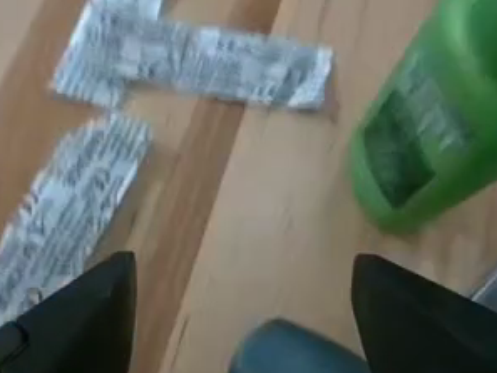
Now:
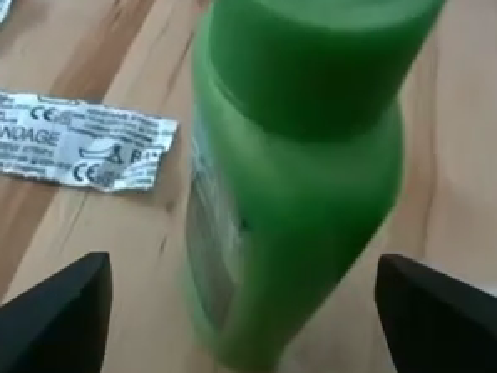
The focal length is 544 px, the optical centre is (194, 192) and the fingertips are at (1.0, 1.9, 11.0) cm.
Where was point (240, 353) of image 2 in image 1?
[404, 222]
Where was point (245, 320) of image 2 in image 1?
[426, 198]
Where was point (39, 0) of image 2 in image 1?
out of view
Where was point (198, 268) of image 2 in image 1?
[382, 163]
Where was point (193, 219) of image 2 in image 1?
[382, 129]
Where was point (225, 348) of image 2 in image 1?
[395, 218]
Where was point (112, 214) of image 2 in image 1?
[291, 124]
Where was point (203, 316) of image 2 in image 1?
[380, 197]
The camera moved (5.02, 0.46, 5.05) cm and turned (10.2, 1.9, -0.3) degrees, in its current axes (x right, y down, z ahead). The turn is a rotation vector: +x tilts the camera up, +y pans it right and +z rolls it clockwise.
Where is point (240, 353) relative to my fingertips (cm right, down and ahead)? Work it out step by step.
In image 1: (404, 222)
Lens distortion: small
Corrected for the turn = (404, 222) rotated by (-10.2, -1.9, 0.3) degrees = (388, 321)
Disparity in x = 388 - 240 = 148 px
Pixels from centre = 388 - 194 = 194 px
Depth = (focal length * move right - pixels from centre * move ahead) / disparity = (544 * 5.02 - 194 * 5.05) / 148 = (2730.88 - 979.7) / 148 = 1751.18 / 148 = 11.8 cm
Right of the camera = (x - centre x) * depth / focal length = (240 - 194) * 11.8 / 544 = 1.0 cm
Down from the camera = (y - centre y) * depth / focal length = (353 - 192) * 11.8 / 544 = 3.5 cm
Offset = (right, down, depth) - fingertips = (1.0, 3.5, 11.8) - (1.0, 1.9, 11.0) = (0.0, 1.6, 0.8) cm
Between the fingers? maybe
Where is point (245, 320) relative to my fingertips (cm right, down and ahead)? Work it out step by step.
In image 1: (426, 198)
Lens distortion: small
Corrected for the turn = (426, 198) rotated by (-10.2, -1.9, 0.3) degrees = (409, 297)
Disparity in x = 409 - 245 = 164 px
Pixels from centre = 409 - 194 = 215 px
Depth = (focal length * move right - pixels from centre * move ahead) / disparity = (544 * 5.02 - 215 * 5.05) / 164 = (2730.88 - 1085.75) / 164 = 1645.13 / 164 = 10.0 cm
Right of the camera = (x - centre x) * depth / focal length = (245 - 194) * 10.0 / 544 = 0.9 cm
Down from the camera = (y - centre y) * depth / focal length = (320 - 192) * 10.0 / 544 = 2.4 cm
Offset = (right, down, depth) - fingertips = (0.9, 2.4, 10.0) - (1.0, 1.9, 11.0) = (-0.1, 0.5, -1.0) cm
Between the fingers? yes
